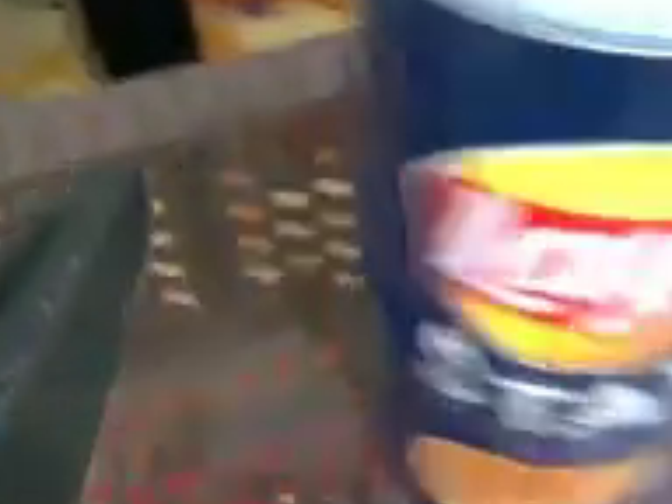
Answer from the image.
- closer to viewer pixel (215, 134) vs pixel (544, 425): pixel (544, 425)
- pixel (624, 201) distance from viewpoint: 0.114 meters
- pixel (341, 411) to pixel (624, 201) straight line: 0.192 meters
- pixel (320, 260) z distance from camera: 0.290 meters
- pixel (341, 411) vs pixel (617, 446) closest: pixel (617, 446)
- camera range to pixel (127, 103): 0.261 meters
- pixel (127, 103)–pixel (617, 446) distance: 0.142 meters
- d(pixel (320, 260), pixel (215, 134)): 0.047 meters
